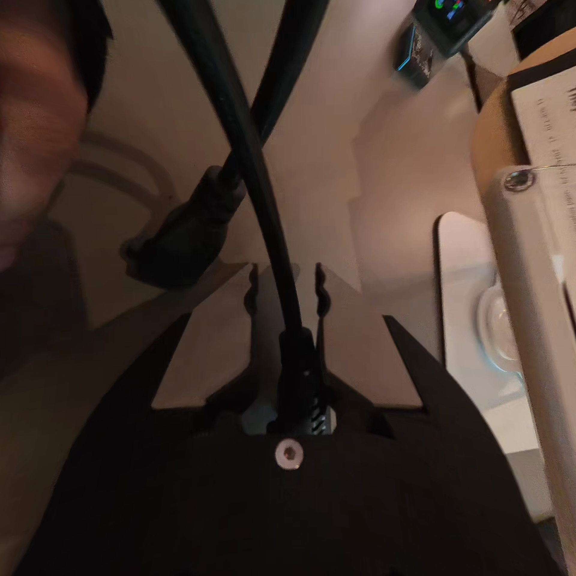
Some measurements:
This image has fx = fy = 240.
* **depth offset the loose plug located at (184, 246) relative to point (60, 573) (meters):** 0.070
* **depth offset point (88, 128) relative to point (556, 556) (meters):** -0.091
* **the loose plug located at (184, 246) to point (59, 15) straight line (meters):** 0.072
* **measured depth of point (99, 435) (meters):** 0.056
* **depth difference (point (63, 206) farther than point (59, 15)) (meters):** 0.053
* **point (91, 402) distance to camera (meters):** 0.113
